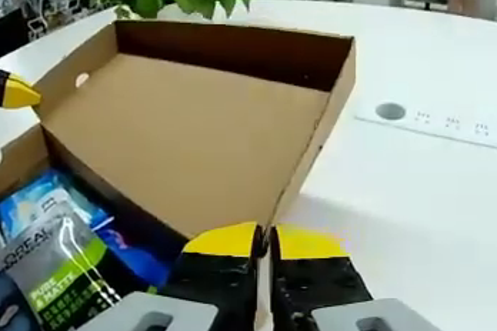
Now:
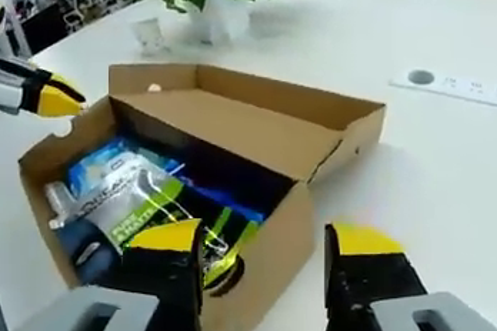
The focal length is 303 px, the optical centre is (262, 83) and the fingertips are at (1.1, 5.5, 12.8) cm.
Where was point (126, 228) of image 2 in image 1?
[45, 293]
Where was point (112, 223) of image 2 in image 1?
[31, 284]
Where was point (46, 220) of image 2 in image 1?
out of view
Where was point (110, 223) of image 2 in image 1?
[30, 284]
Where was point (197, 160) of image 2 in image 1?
[125, 213]
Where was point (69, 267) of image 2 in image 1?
out of view
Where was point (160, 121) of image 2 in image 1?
[85, 165]
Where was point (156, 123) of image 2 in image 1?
[82, 165]
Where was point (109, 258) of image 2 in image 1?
[27, 326]
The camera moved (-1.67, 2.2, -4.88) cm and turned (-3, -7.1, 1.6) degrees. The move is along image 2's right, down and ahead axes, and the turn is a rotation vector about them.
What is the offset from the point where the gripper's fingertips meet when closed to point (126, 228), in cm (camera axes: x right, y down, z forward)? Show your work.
Same point in image 1: (45, 293)
Lens distortion: too large to triangulate
Depth by eye ≈ 19.1 cm
Right of the camera ≈ -10.2 cm
Down from the camera ≈ 10.9 cm
From the fingertips = (right, down, depth) − fingertips = (-10.2, 10.9, 19.1) − (1.1, 5.5, 12.8) = (-11.3, 5.4, 6.3) cm
Is that point where the fingertips would close? no
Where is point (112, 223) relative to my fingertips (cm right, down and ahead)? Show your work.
Same point in image 1: (31, 284)
Lens distortion: too large to triangulate
Depth by eye ≈ 19.6 cm
Right of the camera ≈ -11.7 cm
Down from the camera ≈ 10.9 cm
From the fingertips = (right, down, depth) − fingertips = (-11.7, 10.9, 19.6) − (1.1, 5.5, 12.8) = (-12.8, 5.4, 6.8) cm
Is that point where the fingertips would close? no
